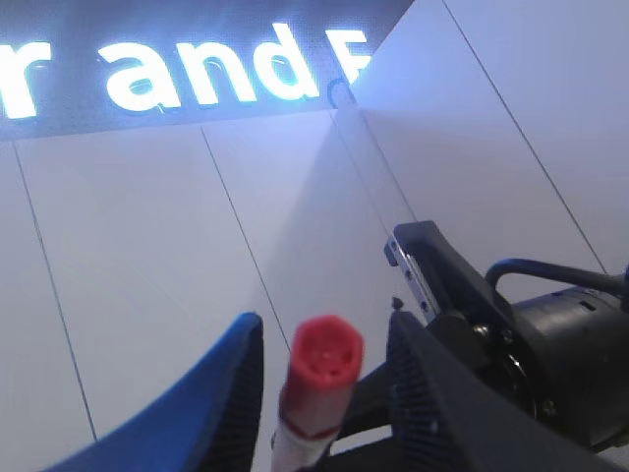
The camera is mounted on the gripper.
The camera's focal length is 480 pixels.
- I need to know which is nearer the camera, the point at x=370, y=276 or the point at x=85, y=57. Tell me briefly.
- The nearer one is the point at x=370, y=276.
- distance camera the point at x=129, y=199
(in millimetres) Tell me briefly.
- The point at x=129, y=199 sits about 1038 mm away.
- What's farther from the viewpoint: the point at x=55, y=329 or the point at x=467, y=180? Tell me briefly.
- The more distant is the point at x=467, y=180.
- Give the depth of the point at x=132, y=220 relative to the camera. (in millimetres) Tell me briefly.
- 1016 mm.
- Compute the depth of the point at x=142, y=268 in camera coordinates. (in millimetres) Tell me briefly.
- Depth: 976 mm.
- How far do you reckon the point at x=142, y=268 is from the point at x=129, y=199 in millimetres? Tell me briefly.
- Around 164 mm.
